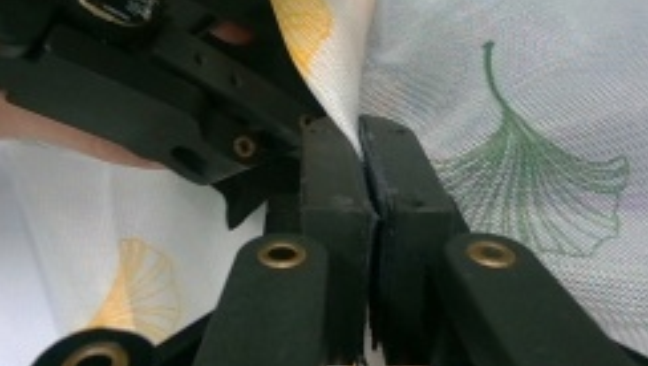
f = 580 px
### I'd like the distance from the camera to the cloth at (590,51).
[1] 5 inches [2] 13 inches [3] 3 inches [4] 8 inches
4

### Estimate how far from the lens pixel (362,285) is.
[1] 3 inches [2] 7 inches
1

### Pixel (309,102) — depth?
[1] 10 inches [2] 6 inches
2

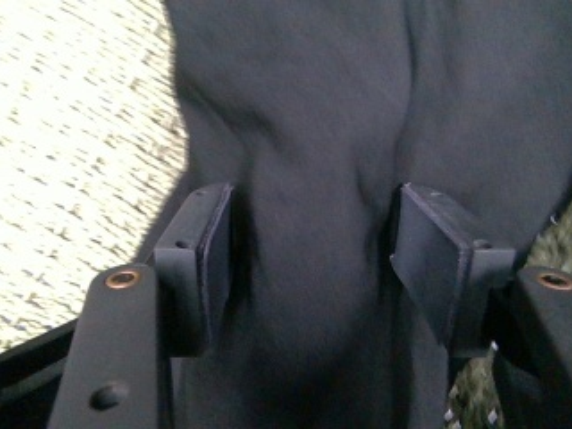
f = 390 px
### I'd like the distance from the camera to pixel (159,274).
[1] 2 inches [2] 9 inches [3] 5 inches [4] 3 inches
4

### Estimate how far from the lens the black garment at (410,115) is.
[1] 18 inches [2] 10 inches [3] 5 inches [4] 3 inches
3

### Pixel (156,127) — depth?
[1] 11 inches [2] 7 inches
2

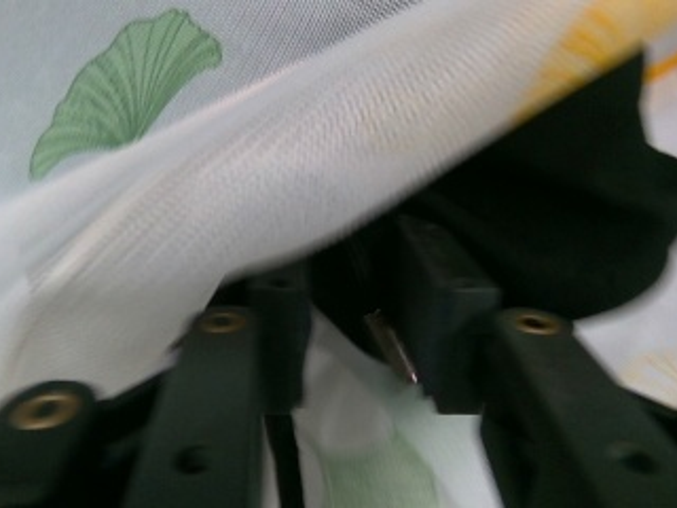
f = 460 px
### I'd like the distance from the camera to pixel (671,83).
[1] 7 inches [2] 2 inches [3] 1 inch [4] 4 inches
1

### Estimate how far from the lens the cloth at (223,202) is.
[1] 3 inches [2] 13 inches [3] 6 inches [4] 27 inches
1

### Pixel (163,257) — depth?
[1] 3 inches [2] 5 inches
1

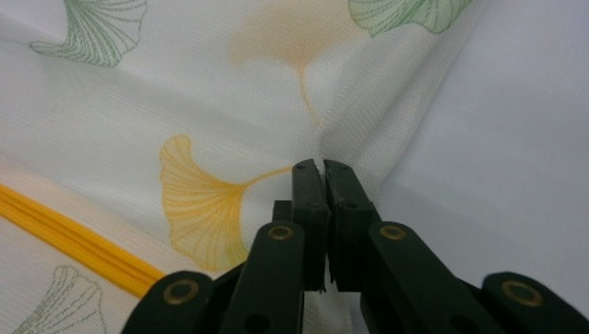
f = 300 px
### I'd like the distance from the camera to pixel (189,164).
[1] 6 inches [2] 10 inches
1

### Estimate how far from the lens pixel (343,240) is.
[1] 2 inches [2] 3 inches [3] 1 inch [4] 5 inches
2

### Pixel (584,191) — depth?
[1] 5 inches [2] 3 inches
1

